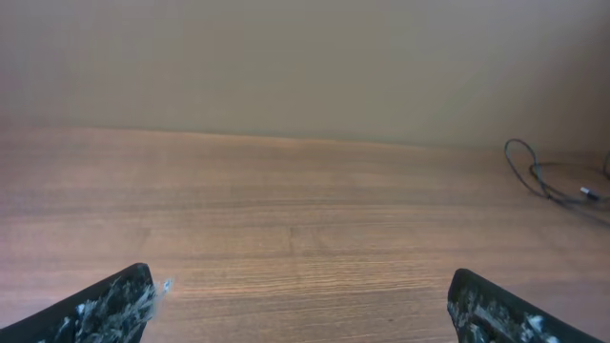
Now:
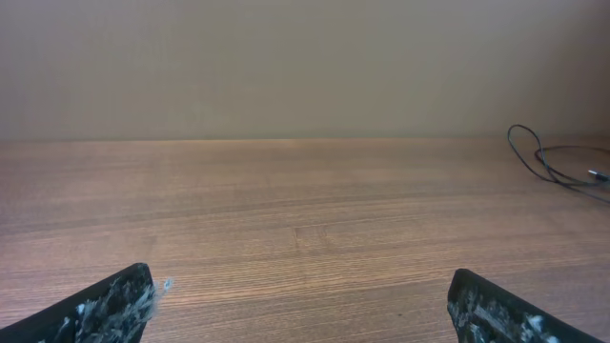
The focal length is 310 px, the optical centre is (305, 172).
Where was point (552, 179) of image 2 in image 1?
[545, 195]
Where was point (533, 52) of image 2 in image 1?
[533, 69]
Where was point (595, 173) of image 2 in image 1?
[587, 192]
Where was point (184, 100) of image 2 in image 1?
[185, 93]
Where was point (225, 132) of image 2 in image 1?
[224, 128]
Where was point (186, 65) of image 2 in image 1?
[190, 58]
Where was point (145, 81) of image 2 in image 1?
[147, 71]
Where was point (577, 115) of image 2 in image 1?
[572, 133]
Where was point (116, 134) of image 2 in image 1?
[114, 123]
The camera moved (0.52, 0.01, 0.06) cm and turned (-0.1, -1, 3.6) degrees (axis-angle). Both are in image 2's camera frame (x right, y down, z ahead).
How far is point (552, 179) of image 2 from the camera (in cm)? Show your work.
Match in image 1: (545, 195)
Lens distortion: small
Corrected for the turn = (545, 195) rotated by (0.1, 1, -3.6) degrees = (555, 179)
Shift in x = 555 - 552 = 3 px, too small to triangulate
Depth ~ 56.1 cm
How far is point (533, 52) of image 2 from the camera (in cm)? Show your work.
Match in image 1: (533, 69)
Lens distortion: small
Corrected for the turn = (533, 69) rotated by (0.1, 1, -3.6) degrees = (535, 53)
Shift in x = 535 - 533 = 2 px, too small to triangulate
Depth ~ 65.6 cm
